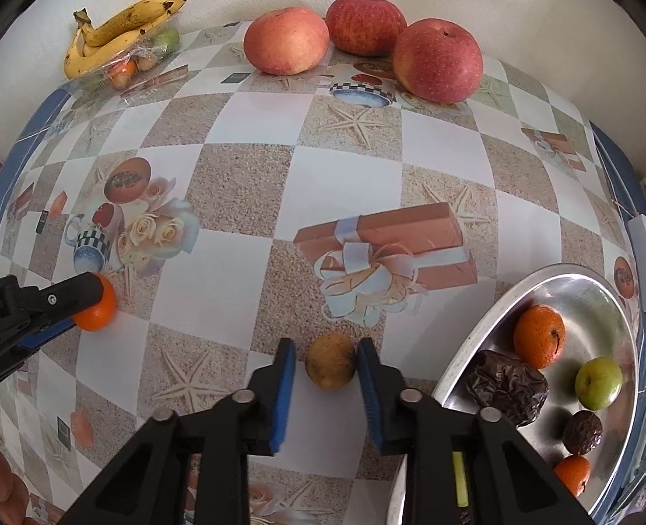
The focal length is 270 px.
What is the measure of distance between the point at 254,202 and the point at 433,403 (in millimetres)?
131

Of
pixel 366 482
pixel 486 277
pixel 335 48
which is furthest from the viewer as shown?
pixel 335 48

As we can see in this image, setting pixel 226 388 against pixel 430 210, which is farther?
pixel 430 210

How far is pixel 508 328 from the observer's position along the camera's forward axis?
118 millimetres

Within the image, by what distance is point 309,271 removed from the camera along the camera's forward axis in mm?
136

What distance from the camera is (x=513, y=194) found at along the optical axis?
14.3 cm

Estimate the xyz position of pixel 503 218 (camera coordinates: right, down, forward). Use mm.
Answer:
(112, -29, 138)

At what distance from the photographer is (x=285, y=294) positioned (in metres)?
0.133

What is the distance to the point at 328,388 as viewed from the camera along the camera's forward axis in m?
0.110

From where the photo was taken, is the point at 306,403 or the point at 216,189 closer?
the point at 306,403

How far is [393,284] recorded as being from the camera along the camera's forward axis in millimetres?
133

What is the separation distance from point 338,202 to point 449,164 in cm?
7.8

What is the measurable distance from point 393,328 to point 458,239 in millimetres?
62

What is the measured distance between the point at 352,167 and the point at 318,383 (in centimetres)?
11.7

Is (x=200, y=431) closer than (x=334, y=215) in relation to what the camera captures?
Yes

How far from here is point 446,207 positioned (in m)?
0.141

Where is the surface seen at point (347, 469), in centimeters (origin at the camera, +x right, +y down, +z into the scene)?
(1.2, 10.4, 10.6)

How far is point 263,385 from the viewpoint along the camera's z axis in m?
0.085

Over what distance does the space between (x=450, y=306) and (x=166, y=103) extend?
0.885ft

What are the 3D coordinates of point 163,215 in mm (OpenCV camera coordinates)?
(-100, -31, 147)

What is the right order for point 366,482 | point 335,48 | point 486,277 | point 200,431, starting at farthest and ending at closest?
point 335,48 → point 486,277 → point 366,482 → point 200,431

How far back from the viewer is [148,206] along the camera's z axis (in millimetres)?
149

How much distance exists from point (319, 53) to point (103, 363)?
27.2 cm
